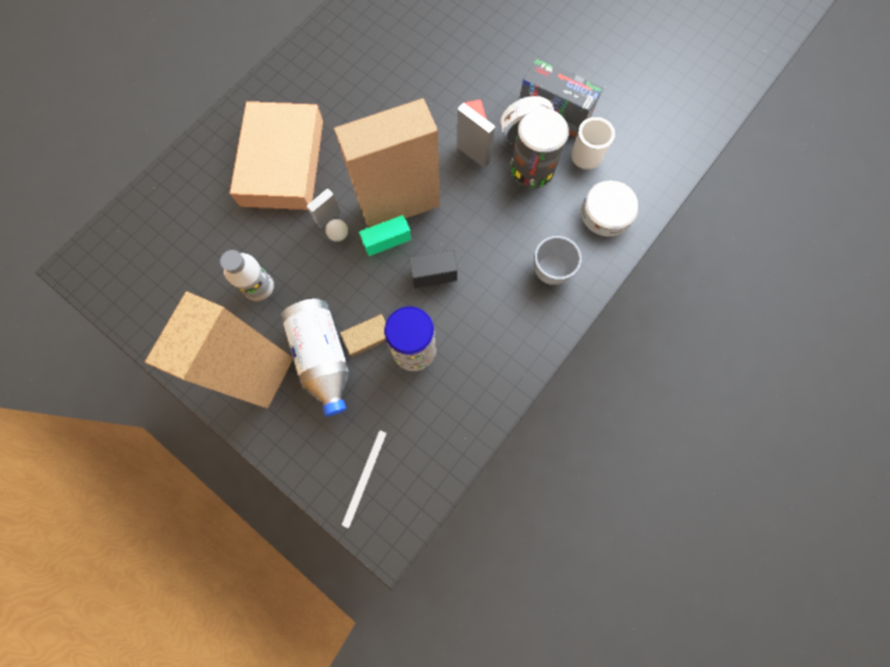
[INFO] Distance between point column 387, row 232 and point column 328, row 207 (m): 0.104
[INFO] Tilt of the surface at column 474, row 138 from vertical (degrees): 0
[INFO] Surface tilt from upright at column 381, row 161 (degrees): 0
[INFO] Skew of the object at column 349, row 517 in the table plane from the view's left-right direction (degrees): 70
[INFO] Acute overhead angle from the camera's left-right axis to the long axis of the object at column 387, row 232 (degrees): 23
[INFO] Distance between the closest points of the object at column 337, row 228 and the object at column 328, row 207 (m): 0.012
